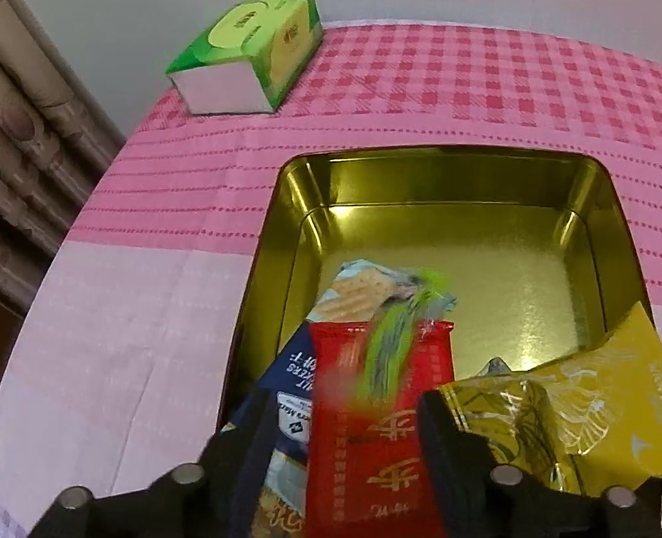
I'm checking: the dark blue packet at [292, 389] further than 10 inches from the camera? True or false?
false
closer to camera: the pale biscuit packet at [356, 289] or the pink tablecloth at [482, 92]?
the pale biscuit packet
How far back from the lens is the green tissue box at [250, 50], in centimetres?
27.5 centimetres
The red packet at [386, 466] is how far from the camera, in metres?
0.118 metres
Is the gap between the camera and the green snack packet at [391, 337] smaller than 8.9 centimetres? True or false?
false
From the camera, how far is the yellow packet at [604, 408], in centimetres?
9.6 centimetres
